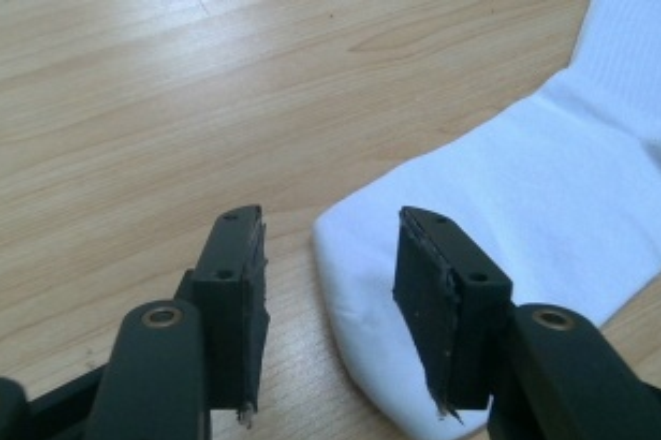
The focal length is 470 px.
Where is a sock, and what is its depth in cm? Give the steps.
Location: (601, 177)
Edge pixels: (496, 115), (632, 293)
Size in pixels = √((632 − 496)² + (293 − 115)²) = 224 px
Real size ≈ 8.2 cm
Depth = focal length × real size / size in pixels = 470 × 8.2 / 224 = 17.2 cm
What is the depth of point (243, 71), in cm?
19.5
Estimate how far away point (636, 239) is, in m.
0.161
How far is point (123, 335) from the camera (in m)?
0.071
